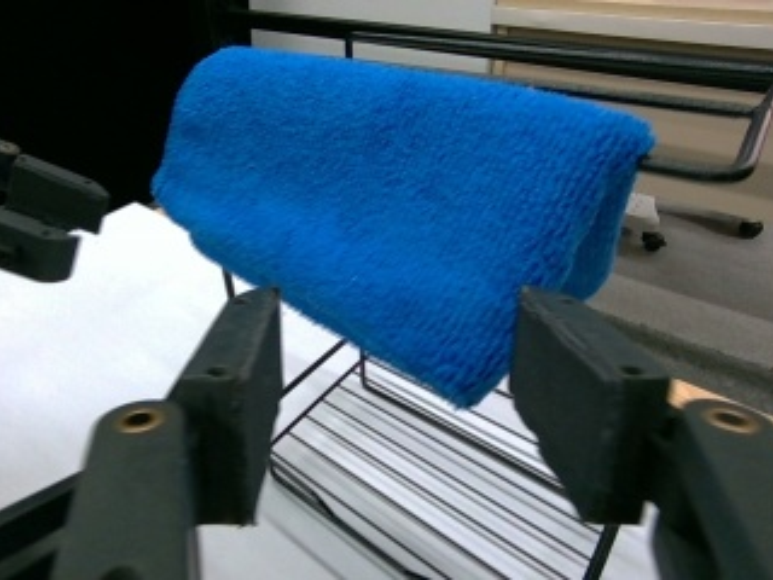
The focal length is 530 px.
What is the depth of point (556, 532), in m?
0.320
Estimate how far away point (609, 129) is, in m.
0.122
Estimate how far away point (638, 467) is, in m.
0.070
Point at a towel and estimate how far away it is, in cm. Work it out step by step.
Position in the image: (394, 206)
Opposite edges: (343, 335), (431, 71)
Size in pixels = √((431 - 343)² + (335 - 71)²) = 278 px
Physical size ≈ 8.2 cm
Depth = focal length × physical size / size in pixels = 530 × 8.2 / 278 = 15.6 cm
